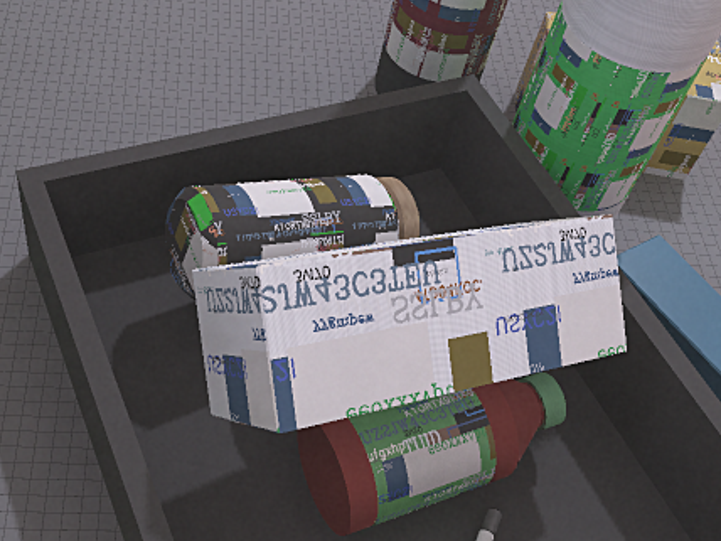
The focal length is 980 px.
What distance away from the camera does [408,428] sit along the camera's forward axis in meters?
0.490

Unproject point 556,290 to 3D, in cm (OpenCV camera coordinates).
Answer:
(9.5, 1.0, 48.7)

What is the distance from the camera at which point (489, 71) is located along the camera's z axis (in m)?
0.778

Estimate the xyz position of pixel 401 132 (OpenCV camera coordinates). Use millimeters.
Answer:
(27, -90, 647)

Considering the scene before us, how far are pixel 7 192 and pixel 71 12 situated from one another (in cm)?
19.0

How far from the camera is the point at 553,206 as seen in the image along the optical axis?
591 millimetres

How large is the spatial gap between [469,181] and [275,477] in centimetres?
25.1

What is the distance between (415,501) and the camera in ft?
1.622

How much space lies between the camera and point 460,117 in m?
0.658

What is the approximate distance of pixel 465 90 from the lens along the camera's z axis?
64.3 cm

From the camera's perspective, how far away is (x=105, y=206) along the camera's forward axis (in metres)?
0.575

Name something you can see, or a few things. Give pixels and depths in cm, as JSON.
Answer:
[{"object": "bottle", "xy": [423, 449], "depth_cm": 48.9}, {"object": "box", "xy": [405, 319], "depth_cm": 43.8}]

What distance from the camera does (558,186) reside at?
24.78 inches
